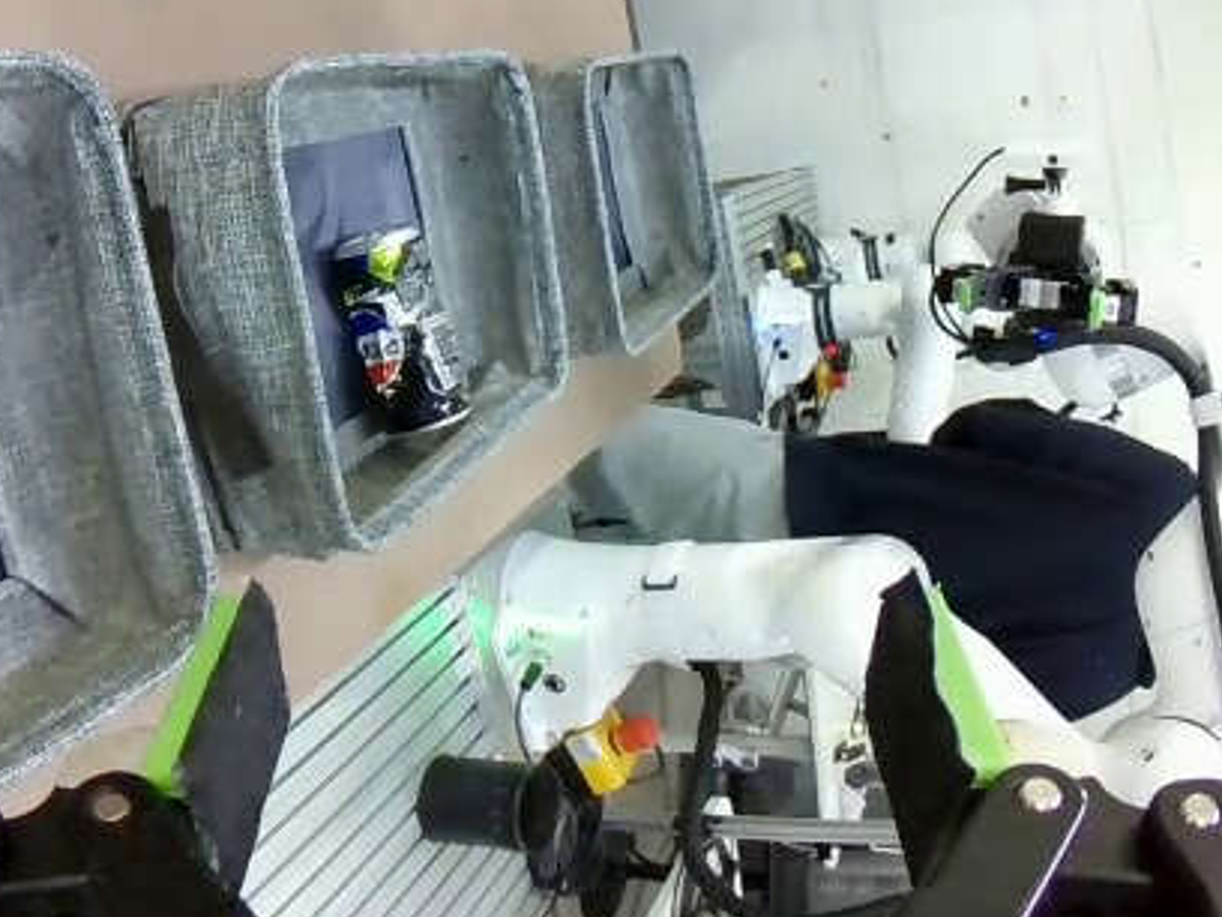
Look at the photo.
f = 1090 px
the dark can width across: 2.2in
the dark can actual length: 4.4in
camera depth of the dark can: 22.9in
